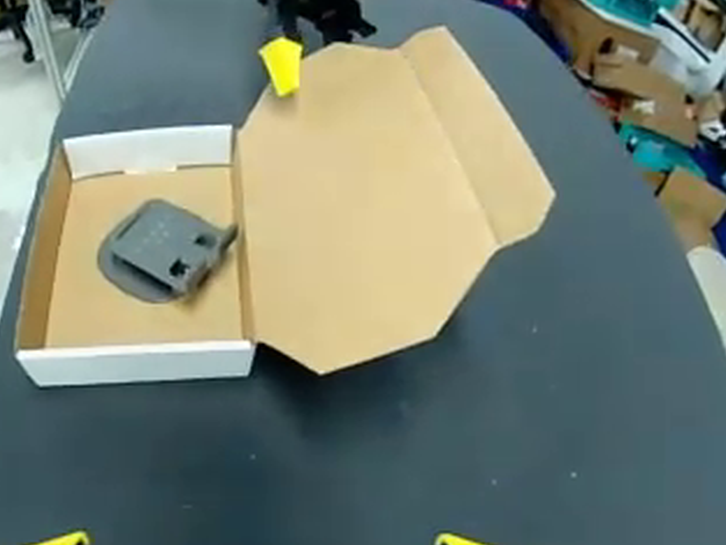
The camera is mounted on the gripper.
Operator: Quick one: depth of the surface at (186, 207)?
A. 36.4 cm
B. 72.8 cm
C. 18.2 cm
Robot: A
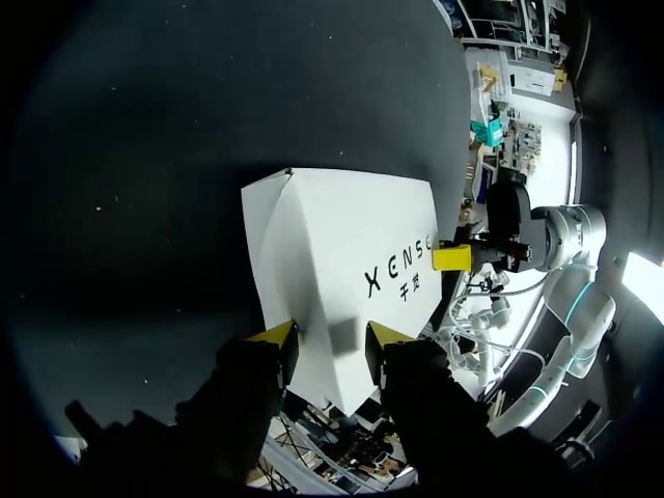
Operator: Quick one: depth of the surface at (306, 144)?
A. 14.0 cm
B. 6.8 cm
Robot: A
